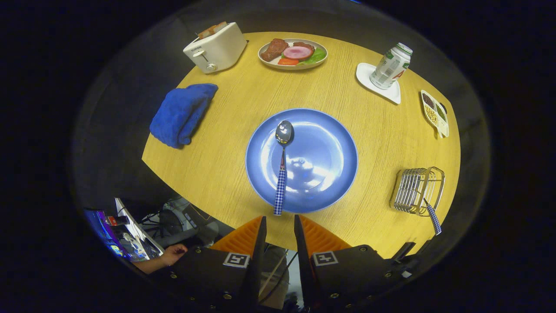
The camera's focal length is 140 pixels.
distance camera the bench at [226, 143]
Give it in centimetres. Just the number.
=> 30.0
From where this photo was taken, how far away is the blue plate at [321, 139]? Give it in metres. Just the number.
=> 0.268
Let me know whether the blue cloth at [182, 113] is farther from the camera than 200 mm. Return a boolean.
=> True
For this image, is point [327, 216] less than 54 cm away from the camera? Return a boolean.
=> True
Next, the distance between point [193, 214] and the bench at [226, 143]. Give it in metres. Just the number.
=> 0.746
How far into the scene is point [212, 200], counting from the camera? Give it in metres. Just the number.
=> 0.288
